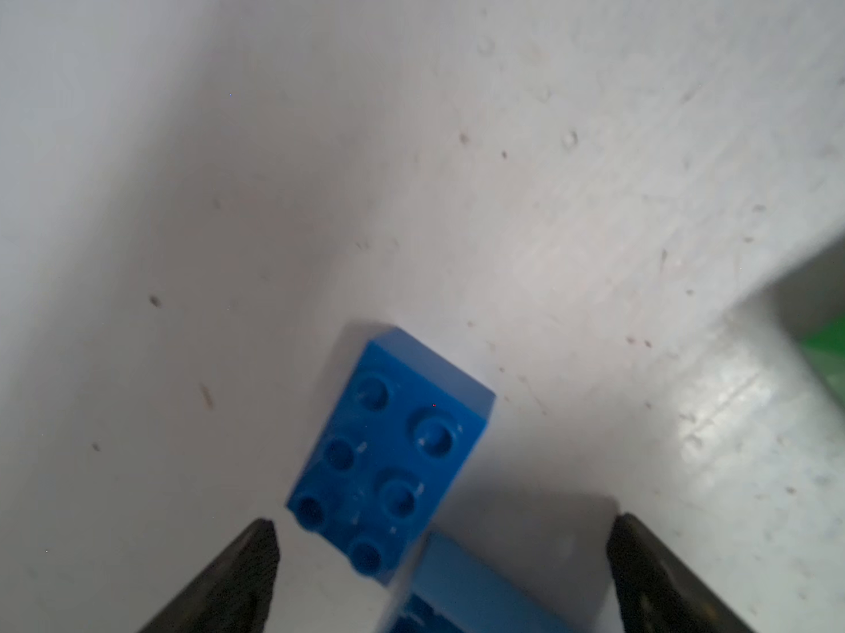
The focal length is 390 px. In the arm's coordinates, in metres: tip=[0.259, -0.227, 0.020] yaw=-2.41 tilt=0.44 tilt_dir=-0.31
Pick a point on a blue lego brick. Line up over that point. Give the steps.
Blue lego brick: at (465, 621)
Where the gripper would land: (447, 505)
Offset right in the image ≈ 0.008 m
Offset up in the image ≈ -0.013 m
Image right, in the arm's axes = (cos(yaw), sin(yaw)) = (cos(-2.41), sin(-2.41)) = (-0.744, -0.668)
Image up, in the arm's axes = (-sin(yaw), cos(yaw)) = (0.668, -0.744)
Move = offset right × image right + offset up × image up = 0.008 × (-0.744, -0.668) + (-0.013) × (0.668, -0.744) = (-0.015, 0.004) m
Target = tip + move = (0.259, -0.227) + (-0.015, 0.004) = (0.244, -0.223) m
Length of the move = √((-0.015)² + 0.004²) = 0.016 m
Already lined up (within 0.02 m)? 0.016 < 0.02, so yes
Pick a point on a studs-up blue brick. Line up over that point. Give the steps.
Studs-up blue brick: at (403, 428)
Where the gripper would land: (447, 505)
Offset right in the image ≈ -0.005 m
Offset up in the image ≈ 0.027 m
Image right, in the arm's axes = (cos(yaw), sin(yaw)) = (cos(-2.41), sin(-2.41)) = (-0.744, -0.668)
Image up, in the arm's axes = (-sin(yaw), cos(yaw)) = (0.668, -0.744)
Move = offset right × image right + offset up × image up = -0.005 × (-0.744, -0.668) + 0.027 × (0.668, -0.744) = (0.022, -0.017) m
Target = tip + move = (0.259, -0.227) + (0.022, -0.017) = (0.281, -0.244) m
Length of the move = √(0.022² + (-0.017)²) = 0.028 m
Already lined up (within 0.02 m)? 0.028 ≥ 0.02, so no
